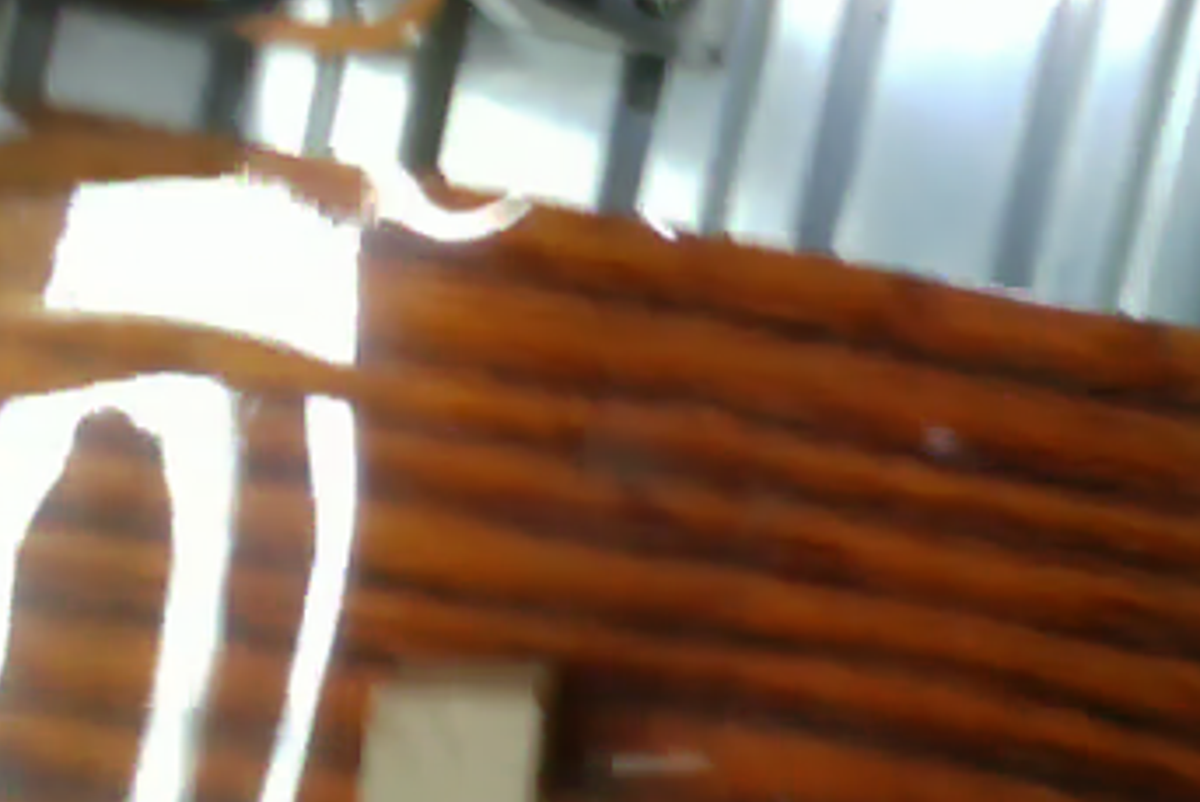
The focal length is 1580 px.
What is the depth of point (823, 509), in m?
0.311
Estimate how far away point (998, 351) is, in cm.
30.9
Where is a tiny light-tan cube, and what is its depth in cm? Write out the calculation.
Pixel: (453, 723)
Opposite edges: (362, 763), (540, 763)
Size in pixels = 540 - 362 = 178 px
Physical size ≈ 3.3 cm
Distance = focal length * physical size / size in pixels = 1580 * 3.3 / 178 = 29.3 cm
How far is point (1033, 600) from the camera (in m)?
0.310
